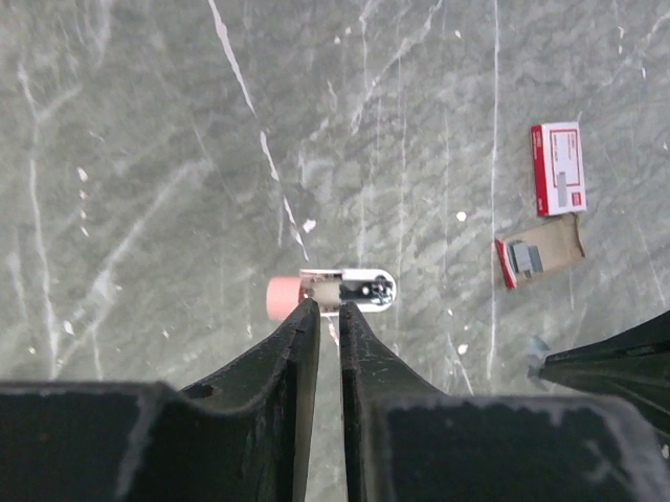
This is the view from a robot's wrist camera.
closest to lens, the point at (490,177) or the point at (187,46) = point at (187,46)
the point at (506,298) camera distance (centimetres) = 33.2
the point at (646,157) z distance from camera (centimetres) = 38.1
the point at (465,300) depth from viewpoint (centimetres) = 32.1
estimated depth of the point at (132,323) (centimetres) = 25.3
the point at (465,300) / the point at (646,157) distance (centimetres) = 22.0
